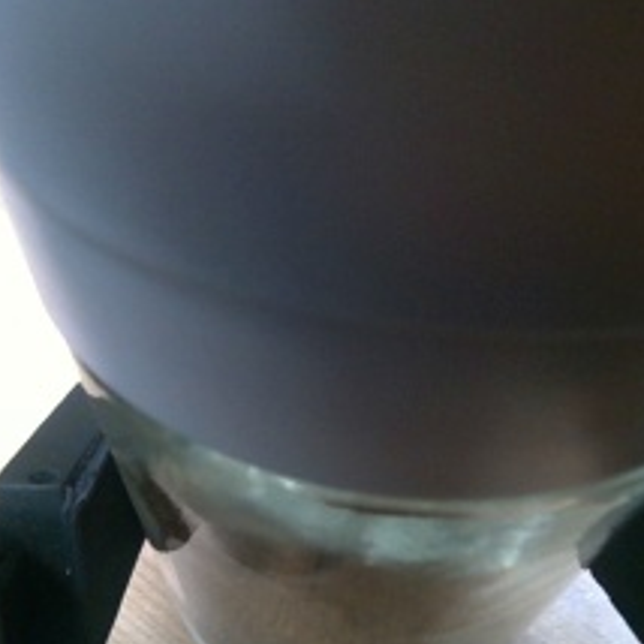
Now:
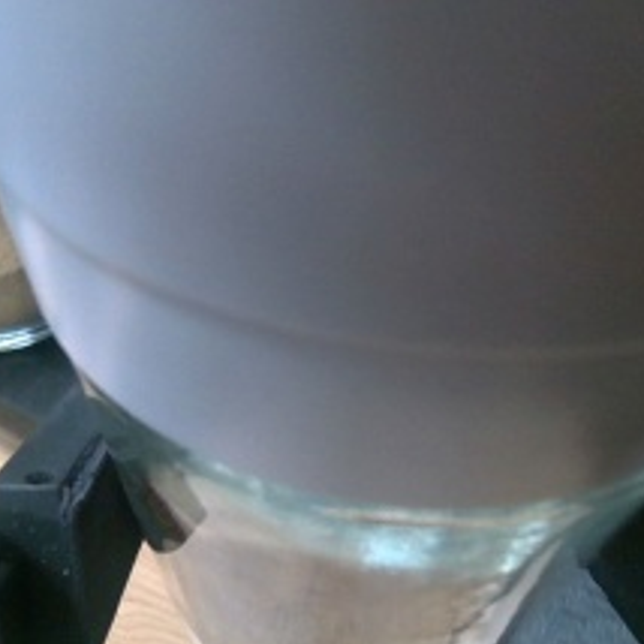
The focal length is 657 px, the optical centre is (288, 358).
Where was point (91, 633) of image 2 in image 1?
on the gripper
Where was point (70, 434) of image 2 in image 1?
on the gripper
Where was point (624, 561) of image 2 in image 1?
on the gripper
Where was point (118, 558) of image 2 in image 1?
on the gripper
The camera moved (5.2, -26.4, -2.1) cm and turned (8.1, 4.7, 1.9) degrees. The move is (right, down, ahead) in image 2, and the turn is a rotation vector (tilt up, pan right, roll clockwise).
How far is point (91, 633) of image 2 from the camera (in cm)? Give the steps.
Match in image 1: it moves with the camera, so can't triangulate
Depth by eye ≈ 7.3 cm
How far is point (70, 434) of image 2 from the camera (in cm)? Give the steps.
Match in image 1: it moves with the camera, so can't triangulate
Depth by eye ≈ 8.0 cm
